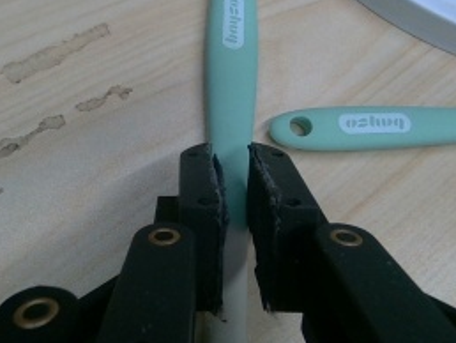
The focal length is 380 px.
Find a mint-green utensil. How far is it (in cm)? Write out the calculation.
Location: (342, 128)
Edge pixels: (421, 108), (421, 145)
Size in pixels = 145 − 108 = 37 px
Actual size ≈ 1.2 cm
Distance from the camera = focal length × actual size ÷ size in pixels = 380 × 1.2 ÷ 37 = 12.3 cm
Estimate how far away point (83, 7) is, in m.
0.14
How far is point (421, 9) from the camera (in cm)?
14.1
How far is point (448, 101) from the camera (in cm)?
13.8
